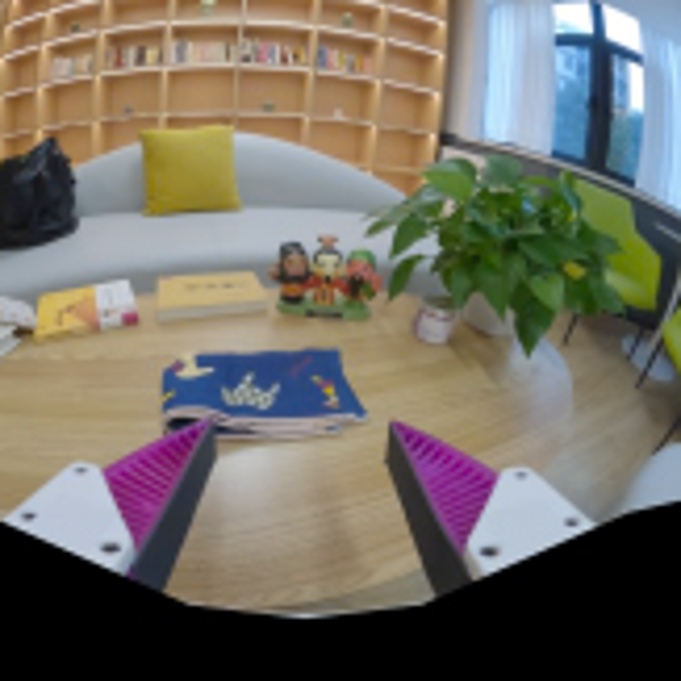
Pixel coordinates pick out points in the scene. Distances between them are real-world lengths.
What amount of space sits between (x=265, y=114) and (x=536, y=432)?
2.797 m

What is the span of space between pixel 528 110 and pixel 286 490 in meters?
3.127

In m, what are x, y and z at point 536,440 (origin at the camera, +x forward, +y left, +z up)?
(0.467, -0.290, -0.156)

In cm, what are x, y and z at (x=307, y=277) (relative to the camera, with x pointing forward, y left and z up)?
(66.7, 6.1, 11.5)

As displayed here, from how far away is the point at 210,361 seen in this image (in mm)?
480

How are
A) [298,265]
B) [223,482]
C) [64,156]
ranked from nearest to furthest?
[223,482] → [298,265] → [64,156]

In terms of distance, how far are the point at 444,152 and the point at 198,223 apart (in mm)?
2565

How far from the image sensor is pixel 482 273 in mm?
522

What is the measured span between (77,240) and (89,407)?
34.47 inches

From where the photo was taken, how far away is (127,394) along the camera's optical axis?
0.432 m

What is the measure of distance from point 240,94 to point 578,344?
2924 mm

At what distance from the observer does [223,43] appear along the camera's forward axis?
6.581 feet

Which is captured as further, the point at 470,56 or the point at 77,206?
the point at 470,56

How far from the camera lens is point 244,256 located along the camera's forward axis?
3.398 ft

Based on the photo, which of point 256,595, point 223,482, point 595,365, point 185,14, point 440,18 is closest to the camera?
point 256,595

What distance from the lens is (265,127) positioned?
2526 mm

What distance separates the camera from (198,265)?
98.5 cm

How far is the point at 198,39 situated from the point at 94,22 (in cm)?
96.7

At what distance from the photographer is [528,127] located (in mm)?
2286

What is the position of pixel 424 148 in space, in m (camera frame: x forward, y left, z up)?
(2.964, -0.809, 1.723)

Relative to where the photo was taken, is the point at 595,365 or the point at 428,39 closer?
the point at 595,365

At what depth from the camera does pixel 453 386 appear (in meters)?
0.558

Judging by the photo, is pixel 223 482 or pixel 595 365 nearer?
pixel 223 482
